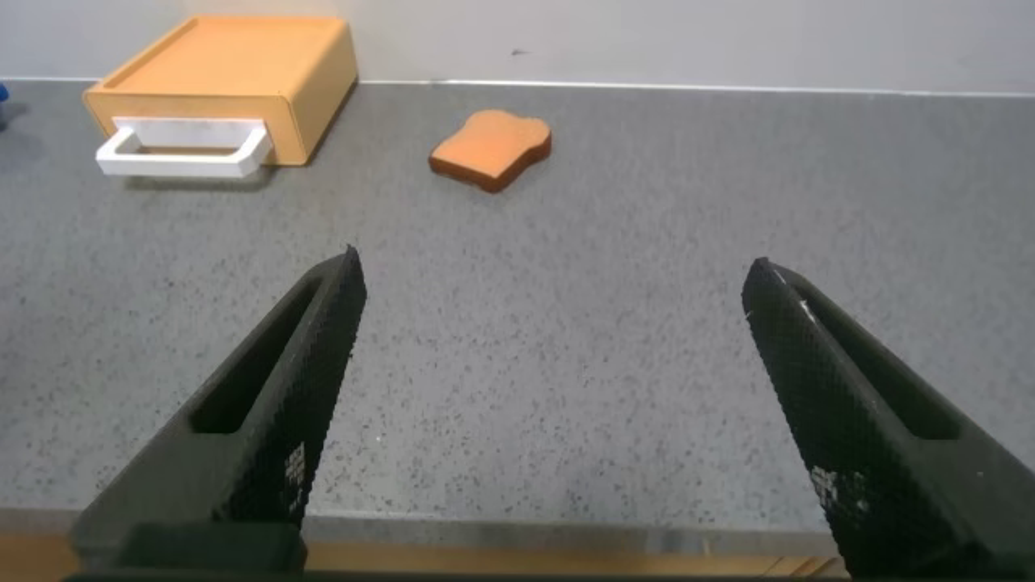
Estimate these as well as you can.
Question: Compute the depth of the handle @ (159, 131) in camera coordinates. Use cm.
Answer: About 50.9 centimeters from the camera.

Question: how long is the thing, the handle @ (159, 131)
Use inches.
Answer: I make the handle @ (159, 131) about 6.0 inches.

